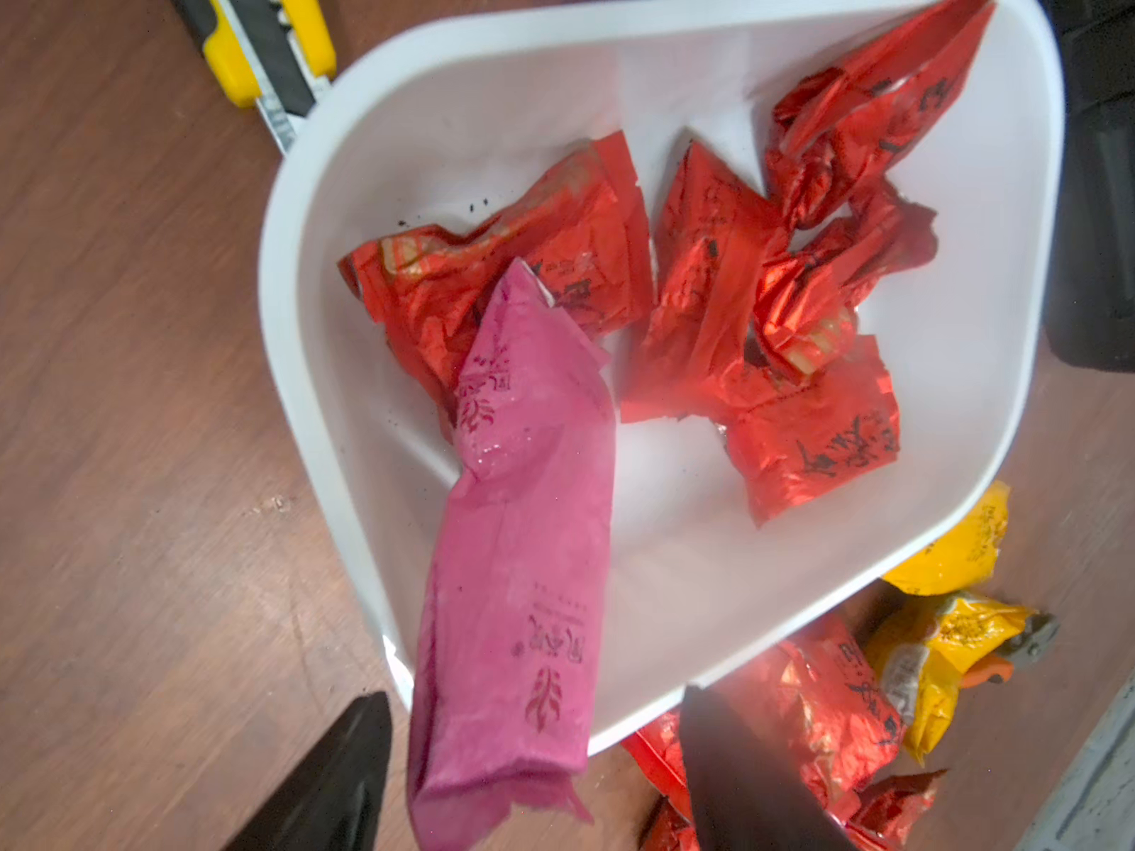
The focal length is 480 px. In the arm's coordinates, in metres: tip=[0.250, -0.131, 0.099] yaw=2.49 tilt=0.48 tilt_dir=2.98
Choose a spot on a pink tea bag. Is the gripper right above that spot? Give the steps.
Pink tea bag: at (509, 645)
Spot straight below the gripper: (541, 703)
Offset right in the picture ≈ -0.007 m
Offset up in the picture ≈ 0.014 m
Picture right, in the arm's axes = (cos(yaw), sin(yaw)) = (cos(2.49), sin(2.49)) = (-0.795, 0.606)
Picture up, in the arm's axes = (-sin(yaw), cos(yaw)) = (-0.606, -0.795)
Move = offset right × picture right + offset up × picture up = -0.007 × (-0.795, 0.606) + 0.014 × (-0.606, -0.795) = (-0.003, -0.015) m
Target = tip + move = (0.250, -0.131) + (-0.003, -0.015) = (0.247, -0.146) m
Length of the move = √((-0.003)² + (-0.015)²) = 0.015 m
Lined up (within 0.02 m)? 0.015 < 0.02, so yes
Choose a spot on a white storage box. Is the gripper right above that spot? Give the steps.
White storage box: at (552, 72)
Spot straight below the gripper: (541, 703)
Offset right in the picture ≈ 0.016 m
Offset up in the picture ≈ 0.117 m
Picture right, in the arm's axes = (cos(yaw), sin(yaw)) = (cos(2.49), sin(2.49)) = (-0.795, 0.606)
Picture up, in the arm's axes = (-sin(yaw), cos(yaw)) = (-0.606, -0.795)
Move = offset right × picture right + offset up × picture up = 0.016 × (-0.795, 0.606) + 0.117 × (-0.606, -0.795) = (-0.084, -0.083) m
Target = tip + move = (0.250, -0.131) + (-0.084, -0.083) = (0.166, -0.214) m
Length of the move = √((-0.084)² + (-0.083)²) = 0.118 m
Lined up (within 0.02 m)? 0.118 ≥ 0.02, so no
